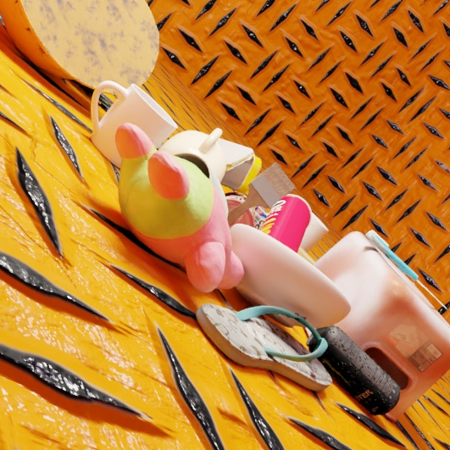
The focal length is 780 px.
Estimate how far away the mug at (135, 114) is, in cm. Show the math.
Opposite edges: (99, 83), (160, 145)
True size across the view ≈ 11.2 cm
Apparent size = √((160 - 99)² + (145 - 83)²) = 87 px
Depth = focal length · true size / apparent size = 780 · 11.2 / 87 = 100.4 cm
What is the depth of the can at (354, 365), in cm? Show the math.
Opposite edges: (318, 329), (396, 403)
True size across the view ≈ 14.1 cm
Apparent size = √((396 - 318)² + (403 - 329)²) = 108 px
Depth = focal length · true size / apparent size = 780 · 14.1 / 108 = 101.8 cm
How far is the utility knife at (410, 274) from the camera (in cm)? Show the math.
Opposite edges: (367, 231), (445, 308)
True size across the view ≈ 16.4 cm
Apparent size = √((445 - 367)² + (308 - 231)²) = 110 px
Depth = focal length · true size / apparent size = 780 · 16.4 / 110 = 116.3 cm
